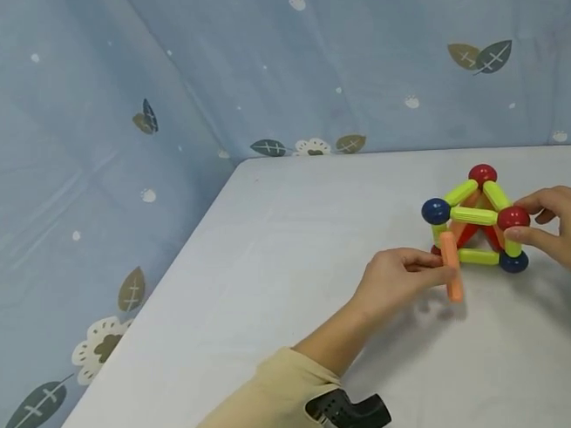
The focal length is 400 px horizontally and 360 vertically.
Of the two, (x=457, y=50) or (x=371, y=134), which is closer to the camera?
(x=457, y=50)

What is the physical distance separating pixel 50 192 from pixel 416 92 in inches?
19.78

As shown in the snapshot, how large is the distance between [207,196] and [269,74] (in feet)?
0.929

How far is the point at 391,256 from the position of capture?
1.387 feet

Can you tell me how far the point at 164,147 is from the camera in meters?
0.714

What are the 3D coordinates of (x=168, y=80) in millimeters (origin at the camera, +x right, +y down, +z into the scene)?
(-191, -249, 717)

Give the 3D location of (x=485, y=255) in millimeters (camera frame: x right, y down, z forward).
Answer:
(240, 58, 458)

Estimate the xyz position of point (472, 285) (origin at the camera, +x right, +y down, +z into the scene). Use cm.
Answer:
(22.5, 9.8, 46.5)

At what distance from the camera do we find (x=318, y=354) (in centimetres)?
37.4

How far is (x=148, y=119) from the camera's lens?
0.690 meters

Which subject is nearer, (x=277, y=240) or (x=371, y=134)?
(x=277, y=240)

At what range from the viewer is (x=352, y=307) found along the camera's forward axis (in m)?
0.382

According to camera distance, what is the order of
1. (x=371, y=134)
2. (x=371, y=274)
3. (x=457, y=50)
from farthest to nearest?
(x=371, y=134)
(x=457, y=50)
(x=371, y=274)

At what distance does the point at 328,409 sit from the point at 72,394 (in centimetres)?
34.5

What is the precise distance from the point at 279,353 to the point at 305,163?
1.488 feet

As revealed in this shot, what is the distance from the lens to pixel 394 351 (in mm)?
440

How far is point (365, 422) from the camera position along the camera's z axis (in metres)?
0.352

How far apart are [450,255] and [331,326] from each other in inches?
6.09

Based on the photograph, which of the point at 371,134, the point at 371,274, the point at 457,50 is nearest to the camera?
the point at 371,274

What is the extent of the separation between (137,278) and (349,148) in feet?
1.316

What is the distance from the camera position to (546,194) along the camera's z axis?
0.355 metres

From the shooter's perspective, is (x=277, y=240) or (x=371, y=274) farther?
(x=277, y=240)

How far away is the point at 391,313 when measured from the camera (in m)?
0.381
